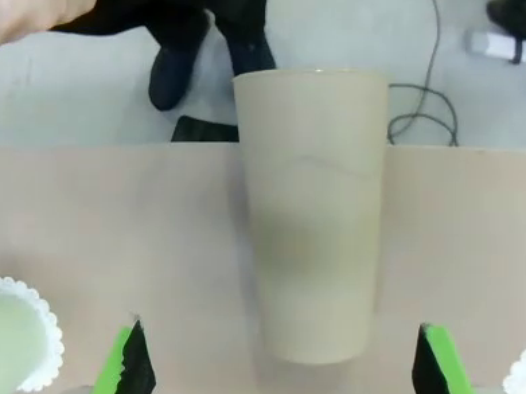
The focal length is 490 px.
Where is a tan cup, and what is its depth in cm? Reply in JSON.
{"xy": [312, 124], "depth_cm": 22.9}
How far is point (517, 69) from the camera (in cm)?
113.2
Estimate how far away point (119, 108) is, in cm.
122.6
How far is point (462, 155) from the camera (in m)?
0.307
